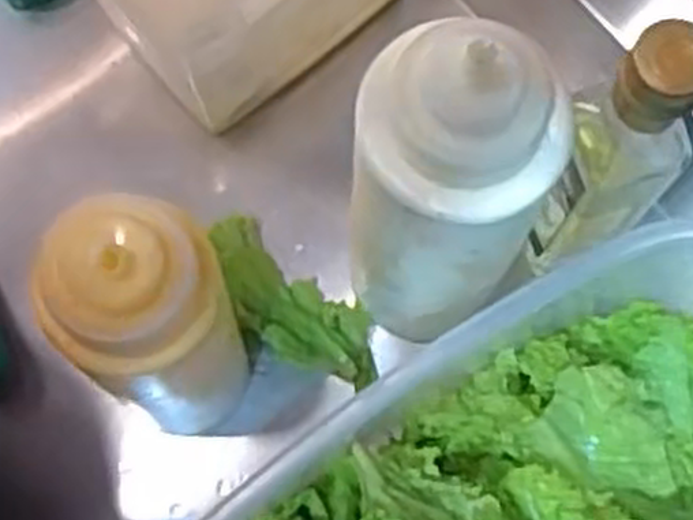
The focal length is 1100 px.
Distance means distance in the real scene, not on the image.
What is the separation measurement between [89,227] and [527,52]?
160mm

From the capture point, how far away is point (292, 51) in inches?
23.12

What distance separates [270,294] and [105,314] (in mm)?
217

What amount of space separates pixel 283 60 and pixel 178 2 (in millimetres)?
75

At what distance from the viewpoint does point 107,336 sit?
37.6 centimetres

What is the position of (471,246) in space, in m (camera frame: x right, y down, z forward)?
(0.047, -0.005, 0.415)

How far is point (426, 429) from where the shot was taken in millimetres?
516

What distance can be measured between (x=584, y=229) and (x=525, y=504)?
12.7cm

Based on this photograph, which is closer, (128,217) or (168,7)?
(128,217)

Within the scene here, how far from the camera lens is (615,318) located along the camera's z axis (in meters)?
0.545

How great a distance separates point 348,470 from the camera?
0.497 m

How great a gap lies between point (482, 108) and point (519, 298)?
12.2 cm

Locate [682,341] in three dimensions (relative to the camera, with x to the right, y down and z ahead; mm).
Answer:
(160, 39, 522)

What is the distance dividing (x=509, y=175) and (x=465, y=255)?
0.054 metres

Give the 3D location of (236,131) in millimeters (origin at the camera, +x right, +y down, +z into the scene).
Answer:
(-62, -73, 626)

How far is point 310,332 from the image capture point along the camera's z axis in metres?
0.581

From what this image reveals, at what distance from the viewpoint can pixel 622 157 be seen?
0.475 metres

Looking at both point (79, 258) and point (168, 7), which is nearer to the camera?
point (79, 258)

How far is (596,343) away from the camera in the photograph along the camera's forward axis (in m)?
0.548

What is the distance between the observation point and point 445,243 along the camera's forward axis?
0.415m
